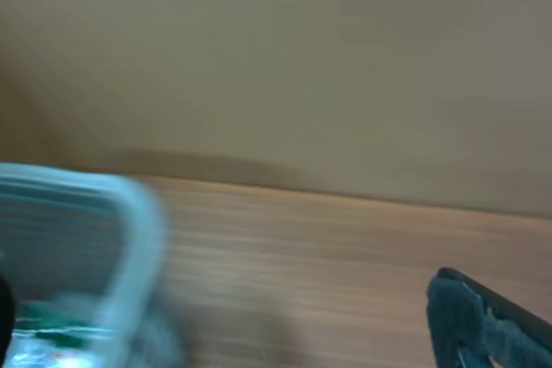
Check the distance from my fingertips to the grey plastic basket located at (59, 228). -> 0.349 meters.
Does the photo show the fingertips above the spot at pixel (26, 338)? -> Yes.
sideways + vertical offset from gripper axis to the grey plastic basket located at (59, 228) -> 0.162 meters to the left and 0.175 meters down.
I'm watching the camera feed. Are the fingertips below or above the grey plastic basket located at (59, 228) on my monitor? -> Below.
